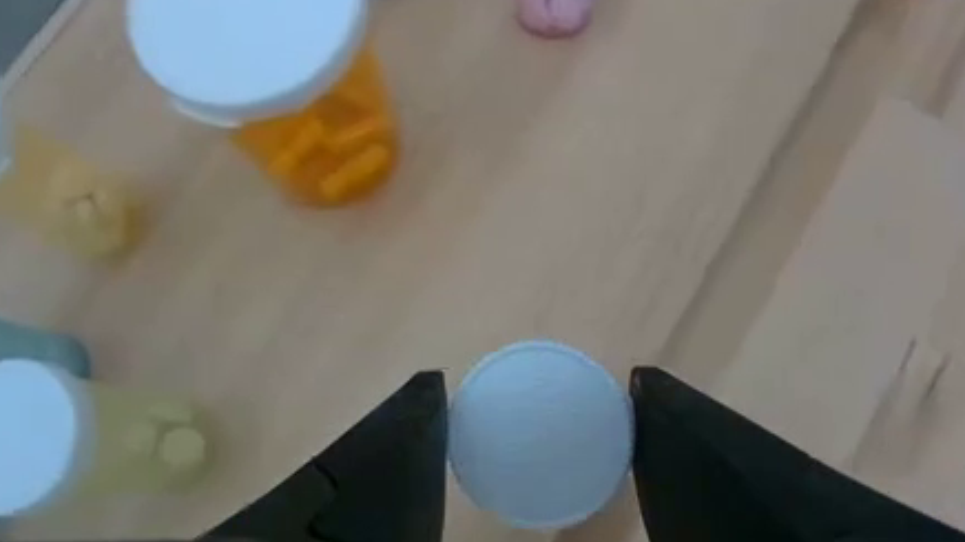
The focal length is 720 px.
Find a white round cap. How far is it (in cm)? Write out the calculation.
Position in the image: (538, 417)
Endpoints: (541, 341), (541, 527)
Apparent span = 527 − 341 = 186 px
True span ≈ 2.5 cm
Distance from the camera = focal length × true span ÷ apparent span = 720 × 2.5 ÷ 186 = 9.7 cm
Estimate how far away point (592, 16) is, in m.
0.201
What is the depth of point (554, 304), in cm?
18.3
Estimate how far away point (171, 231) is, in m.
0.194
